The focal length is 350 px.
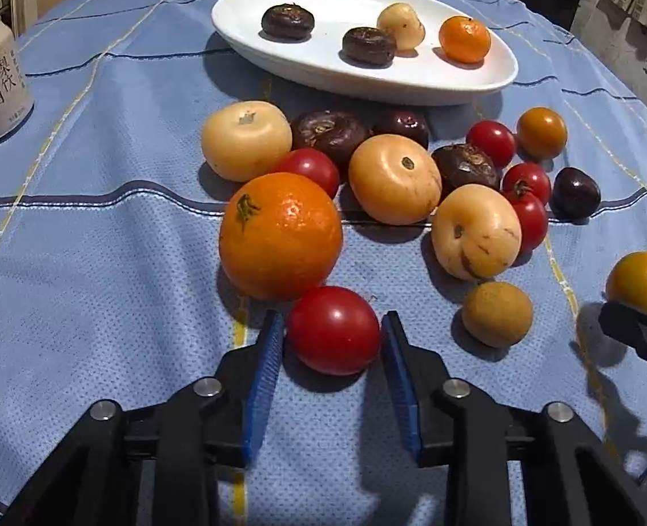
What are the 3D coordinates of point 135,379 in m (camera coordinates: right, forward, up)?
(-0.069, 0.111, -0.044)

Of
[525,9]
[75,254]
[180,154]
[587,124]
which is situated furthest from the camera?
[525,9]

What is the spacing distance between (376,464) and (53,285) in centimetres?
15.3

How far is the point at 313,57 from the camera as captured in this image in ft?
0.747

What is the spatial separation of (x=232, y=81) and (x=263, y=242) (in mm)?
166

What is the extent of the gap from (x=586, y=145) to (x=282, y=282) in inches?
11.46

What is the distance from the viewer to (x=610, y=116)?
0.887 feet

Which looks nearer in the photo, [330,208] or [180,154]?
[330,208]

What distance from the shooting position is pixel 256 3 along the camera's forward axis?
254 millimetres

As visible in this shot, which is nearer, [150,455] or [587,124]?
[150,455]

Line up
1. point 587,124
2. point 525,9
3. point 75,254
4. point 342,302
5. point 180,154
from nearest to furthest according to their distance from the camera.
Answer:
point 342,302 → point 75,254 → point 180,154 → point 587,124 → point 525,9

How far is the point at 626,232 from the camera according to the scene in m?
0.179

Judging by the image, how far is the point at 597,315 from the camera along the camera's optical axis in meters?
0.143

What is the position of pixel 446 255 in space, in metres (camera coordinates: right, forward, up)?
(0.050, 0.139, 0.003)

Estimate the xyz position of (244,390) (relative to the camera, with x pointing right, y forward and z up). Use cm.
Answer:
(-2.0, 8.3, -3.2)

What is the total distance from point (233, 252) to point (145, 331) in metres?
0.050

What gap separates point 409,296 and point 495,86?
0.150 metres

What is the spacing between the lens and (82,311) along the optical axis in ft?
0.401

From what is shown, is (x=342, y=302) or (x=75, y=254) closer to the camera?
(x=342, y=302)

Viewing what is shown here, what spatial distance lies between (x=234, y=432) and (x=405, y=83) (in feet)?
0.576

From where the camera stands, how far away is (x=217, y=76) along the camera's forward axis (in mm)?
219

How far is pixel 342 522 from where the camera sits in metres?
0.093

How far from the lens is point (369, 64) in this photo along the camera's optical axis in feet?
0.738
